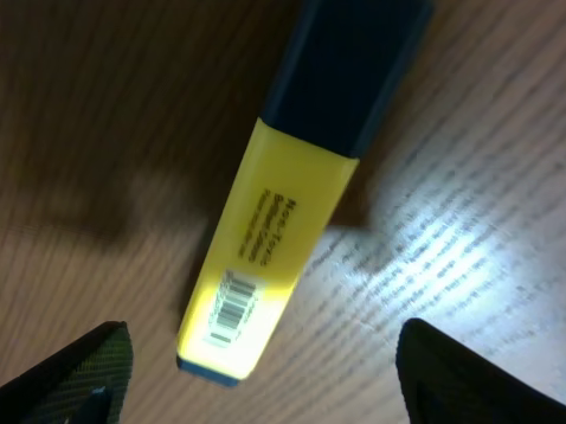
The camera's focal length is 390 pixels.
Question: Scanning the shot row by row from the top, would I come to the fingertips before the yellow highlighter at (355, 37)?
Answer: No.

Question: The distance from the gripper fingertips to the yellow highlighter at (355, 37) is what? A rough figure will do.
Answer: 3 inches.

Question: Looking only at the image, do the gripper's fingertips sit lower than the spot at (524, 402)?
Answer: No.

